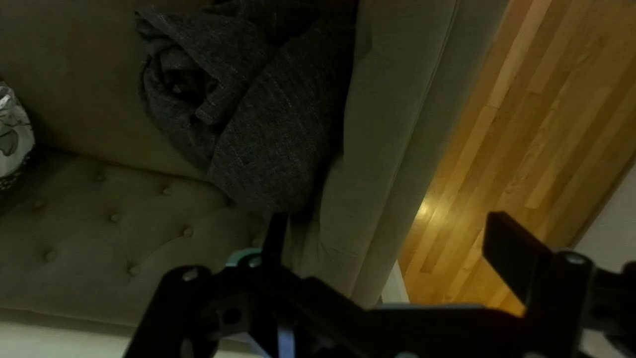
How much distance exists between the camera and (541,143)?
1306mm

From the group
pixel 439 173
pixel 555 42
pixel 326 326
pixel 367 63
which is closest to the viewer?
pixel 326 326

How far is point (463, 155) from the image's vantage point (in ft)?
4.351

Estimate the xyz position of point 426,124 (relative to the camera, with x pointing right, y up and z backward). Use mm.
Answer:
(157, 83, -539)

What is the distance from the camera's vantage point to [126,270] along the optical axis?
0.707 m

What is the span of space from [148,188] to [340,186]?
477mm

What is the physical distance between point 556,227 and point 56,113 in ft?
5.638

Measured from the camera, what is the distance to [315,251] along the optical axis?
0.680m

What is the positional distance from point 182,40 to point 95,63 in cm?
23.4

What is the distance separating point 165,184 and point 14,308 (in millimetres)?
348

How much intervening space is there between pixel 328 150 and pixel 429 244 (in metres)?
1.067

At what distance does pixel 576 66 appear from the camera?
1.171 meters

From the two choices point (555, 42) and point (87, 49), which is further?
point (555, 42)

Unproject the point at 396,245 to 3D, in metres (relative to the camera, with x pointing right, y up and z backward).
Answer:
(0.140, -0.118, -0.662)

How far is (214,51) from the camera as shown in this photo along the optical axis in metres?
0.594

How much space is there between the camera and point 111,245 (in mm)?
727

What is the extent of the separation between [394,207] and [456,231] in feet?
3.281

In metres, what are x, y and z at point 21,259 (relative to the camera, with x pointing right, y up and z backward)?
(-0.559, -0.148, -0.683)

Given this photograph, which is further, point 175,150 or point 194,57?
point 175,150

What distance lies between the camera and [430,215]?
1.458 meters

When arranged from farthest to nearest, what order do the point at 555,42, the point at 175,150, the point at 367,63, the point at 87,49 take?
the point at 555,42
the point at 175,150
the point at 87,49
the point at 367,63

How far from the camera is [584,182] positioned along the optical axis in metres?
1.387

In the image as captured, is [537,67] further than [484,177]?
No
